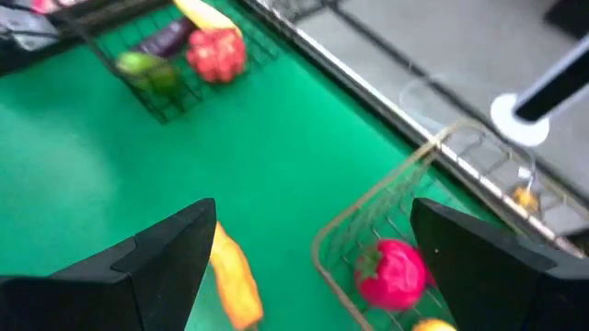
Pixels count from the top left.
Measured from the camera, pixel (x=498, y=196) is 382 mm away.
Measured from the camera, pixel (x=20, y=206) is 347 mm away.
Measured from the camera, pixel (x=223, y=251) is 312 mm away.
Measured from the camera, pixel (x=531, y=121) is 1513 mm away.
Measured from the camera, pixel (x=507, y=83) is 1707 mm away.
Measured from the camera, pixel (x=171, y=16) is 521 mm away.
